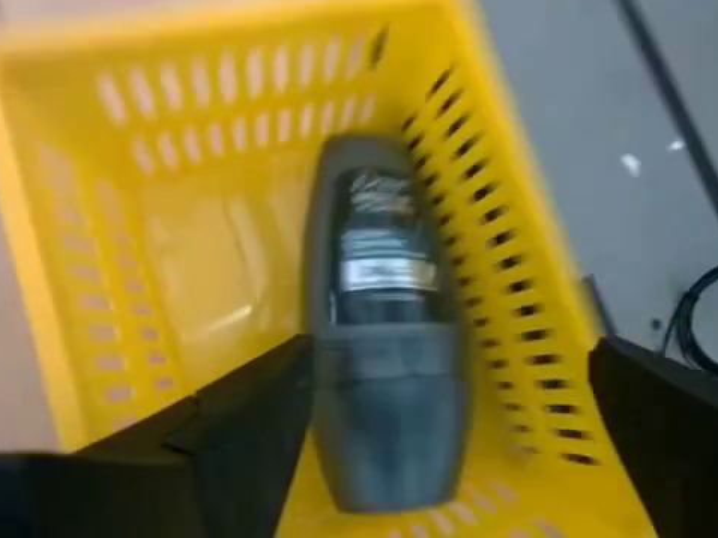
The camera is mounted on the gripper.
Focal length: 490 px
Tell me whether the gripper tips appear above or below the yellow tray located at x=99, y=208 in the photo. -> Below.
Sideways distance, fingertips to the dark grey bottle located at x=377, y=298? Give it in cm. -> 1.7 centimeters left.
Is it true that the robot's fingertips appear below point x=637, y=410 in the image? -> No.
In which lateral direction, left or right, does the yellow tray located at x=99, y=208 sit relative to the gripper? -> Left.
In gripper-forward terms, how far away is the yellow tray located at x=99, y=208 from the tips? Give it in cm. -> ~2.1 centimeters.
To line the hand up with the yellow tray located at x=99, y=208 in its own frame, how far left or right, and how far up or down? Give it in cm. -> 8.5 centimeters left; 2.8 centimeters up.
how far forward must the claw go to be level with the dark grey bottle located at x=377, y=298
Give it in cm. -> ~1.4 centimeters.
